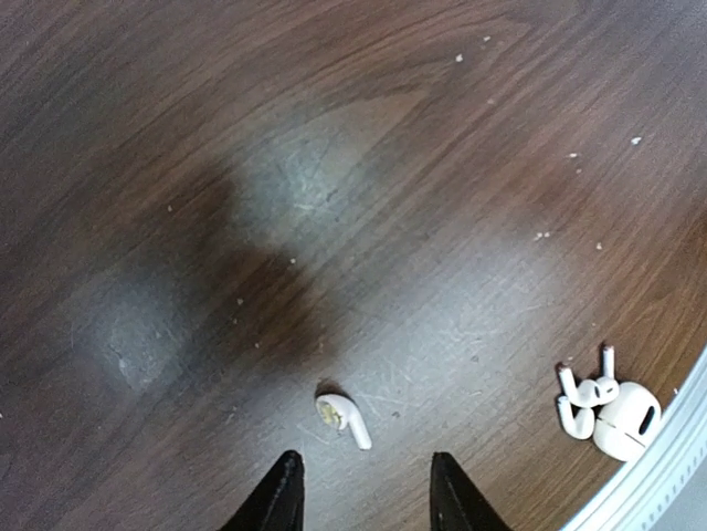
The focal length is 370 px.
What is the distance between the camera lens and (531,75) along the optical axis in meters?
0.15

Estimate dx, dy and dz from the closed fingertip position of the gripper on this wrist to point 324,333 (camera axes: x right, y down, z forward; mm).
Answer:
(-16, -31, 52)

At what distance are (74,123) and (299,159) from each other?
101mm

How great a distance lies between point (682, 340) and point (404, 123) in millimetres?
245

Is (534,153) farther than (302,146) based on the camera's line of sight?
Yes

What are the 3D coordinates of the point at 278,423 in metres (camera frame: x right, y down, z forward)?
(-0.035, 0.061, 0.144)

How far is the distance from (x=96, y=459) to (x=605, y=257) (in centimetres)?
27.6

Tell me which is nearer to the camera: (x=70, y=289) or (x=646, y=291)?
(x=70, y=289)

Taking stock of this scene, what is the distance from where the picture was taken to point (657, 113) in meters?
0.18

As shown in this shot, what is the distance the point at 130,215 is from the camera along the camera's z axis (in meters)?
0.12

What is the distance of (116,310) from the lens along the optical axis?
0.13 meters

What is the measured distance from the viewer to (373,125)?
0.14m

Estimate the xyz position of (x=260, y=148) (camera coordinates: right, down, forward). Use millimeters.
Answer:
(-39, -49, 133)

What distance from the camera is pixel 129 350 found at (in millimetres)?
129

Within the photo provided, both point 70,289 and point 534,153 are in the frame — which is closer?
point 70,289

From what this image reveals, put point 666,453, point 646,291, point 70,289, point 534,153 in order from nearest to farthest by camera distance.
point 70,289
point 534,153
point 646,291
point 666,453

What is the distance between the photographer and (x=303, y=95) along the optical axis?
0.441 ft

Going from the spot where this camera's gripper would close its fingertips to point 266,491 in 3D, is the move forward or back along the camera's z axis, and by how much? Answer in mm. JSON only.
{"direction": "back", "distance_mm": 22}

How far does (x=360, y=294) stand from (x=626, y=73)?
0.704ft

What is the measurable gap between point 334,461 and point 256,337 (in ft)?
0.21

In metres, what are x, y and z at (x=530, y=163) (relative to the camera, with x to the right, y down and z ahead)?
(0.079, -0.053, 0.157)

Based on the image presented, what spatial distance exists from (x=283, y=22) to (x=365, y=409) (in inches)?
6.61

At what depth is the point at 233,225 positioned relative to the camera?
13.4 centimetres

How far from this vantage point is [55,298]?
12.0 centimetres

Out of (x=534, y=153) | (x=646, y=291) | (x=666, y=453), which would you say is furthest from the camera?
(x=666, y=453)

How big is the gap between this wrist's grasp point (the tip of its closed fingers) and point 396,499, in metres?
0.09

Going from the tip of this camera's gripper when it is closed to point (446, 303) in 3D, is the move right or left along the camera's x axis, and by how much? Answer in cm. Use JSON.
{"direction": "right", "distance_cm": 3.4}
